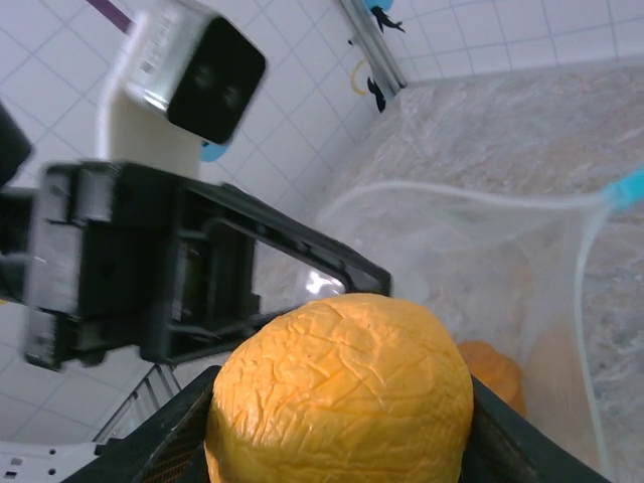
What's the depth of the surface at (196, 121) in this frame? About 14.7 centimeters.
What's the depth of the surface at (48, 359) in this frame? About 11.6 centimeters.
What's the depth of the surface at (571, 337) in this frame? About 34.6 centimeters.
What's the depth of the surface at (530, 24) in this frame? About 58.0 centimeters.
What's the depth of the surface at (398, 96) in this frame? About 80.7 centimeters.
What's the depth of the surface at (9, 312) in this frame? About 56.7 centimeters.
